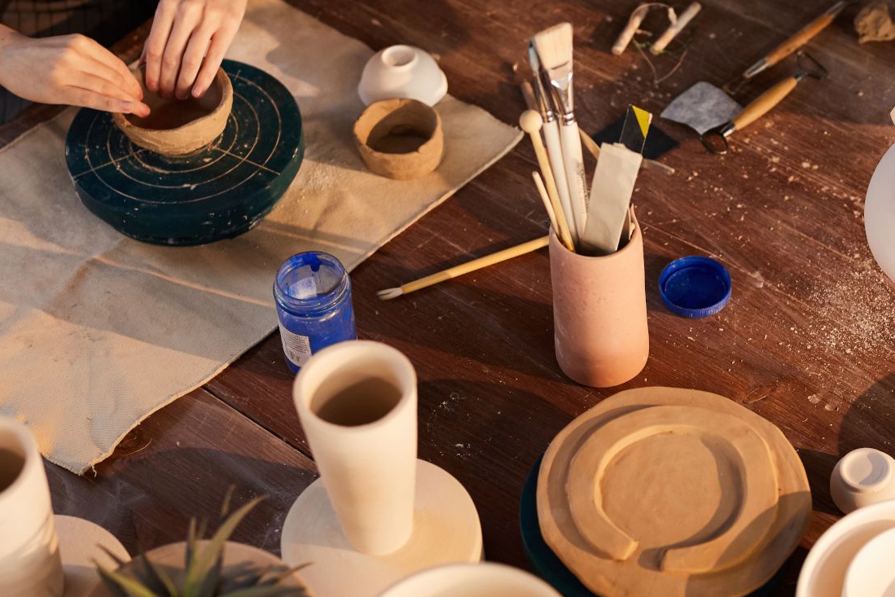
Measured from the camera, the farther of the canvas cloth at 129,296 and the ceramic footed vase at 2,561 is the canvas cloth.
